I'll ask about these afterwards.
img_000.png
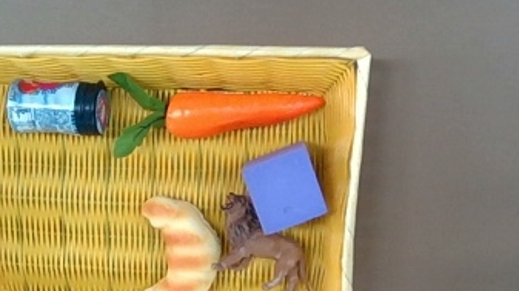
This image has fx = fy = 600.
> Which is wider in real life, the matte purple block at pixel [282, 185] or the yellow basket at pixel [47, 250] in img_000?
the yellow basket
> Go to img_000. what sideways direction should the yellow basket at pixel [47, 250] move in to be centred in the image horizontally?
right
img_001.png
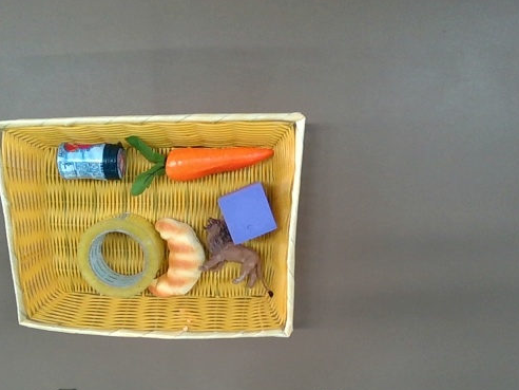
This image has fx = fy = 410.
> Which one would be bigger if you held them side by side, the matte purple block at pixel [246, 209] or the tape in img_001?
the tape
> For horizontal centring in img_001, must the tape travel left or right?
right
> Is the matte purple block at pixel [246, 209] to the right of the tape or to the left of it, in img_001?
right
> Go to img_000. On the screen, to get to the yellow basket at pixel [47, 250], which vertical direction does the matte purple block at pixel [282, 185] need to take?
down
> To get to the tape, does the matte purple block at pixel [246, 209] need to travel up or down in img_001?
down
